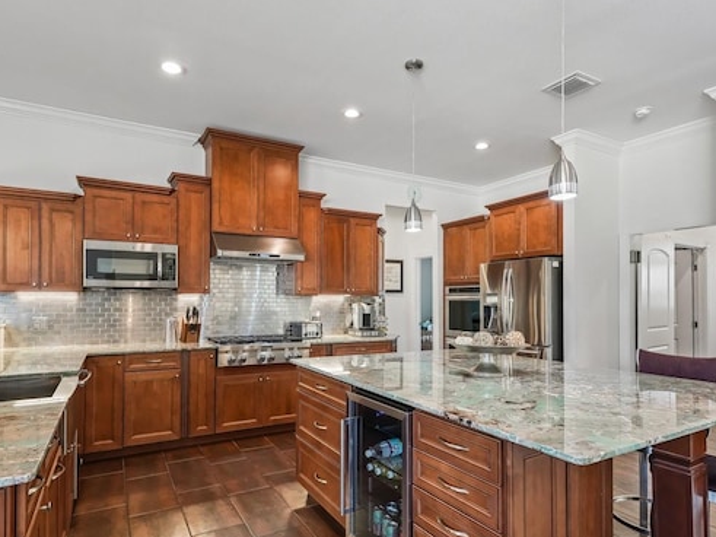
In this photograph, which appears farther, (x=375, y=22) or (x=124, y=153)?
(x=124, y=153)

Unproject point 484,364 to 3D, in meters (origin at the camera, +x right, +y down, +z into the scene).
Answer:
(0.76, 0.58, 2.66)

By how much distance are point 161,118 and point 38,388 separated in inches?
103

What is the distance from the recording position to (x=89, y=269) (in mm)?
3723

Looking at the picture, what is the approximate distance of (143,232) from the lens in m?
3.97

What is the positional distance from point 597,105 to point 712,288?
11.6 ft

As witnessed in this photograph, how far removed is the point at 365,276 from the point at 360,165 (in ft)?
4.60

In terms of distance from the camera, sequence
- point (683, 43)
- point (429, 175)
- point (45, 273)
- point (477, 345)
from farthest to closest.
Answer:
1. point (429, 175)
2. point (45, 273)
3. point (683, 43)
4. point (477, 345)

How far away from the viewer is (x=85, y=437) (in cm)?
342

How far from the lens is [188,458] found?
3603 mm

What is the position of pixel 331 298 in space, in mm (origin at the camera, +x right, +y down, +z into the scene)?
(-326, 370, 5316)

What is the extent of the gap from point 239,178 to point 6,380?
2589mm

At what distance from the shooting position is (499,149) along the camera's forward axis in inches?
198

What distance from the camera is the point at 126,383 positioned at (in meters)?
3.60

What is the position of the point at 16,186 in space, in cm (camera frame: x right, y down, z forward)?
(-299, -71, 379)

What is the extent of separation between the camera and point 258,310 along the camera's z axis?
15.7ft

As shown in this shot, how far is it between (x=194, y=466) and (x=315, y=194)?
2916mm

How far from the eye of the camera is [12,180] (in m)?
3.78

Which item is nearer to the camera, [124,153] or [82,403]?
[82,403]

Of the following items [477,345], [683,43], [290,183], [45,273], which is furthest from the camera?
[290,183]

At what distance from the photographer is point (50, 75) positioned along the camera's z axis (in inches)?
129

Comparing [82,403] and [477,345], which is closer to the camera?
[477,345]

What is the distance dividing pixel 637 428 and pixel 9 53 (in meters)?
4.12
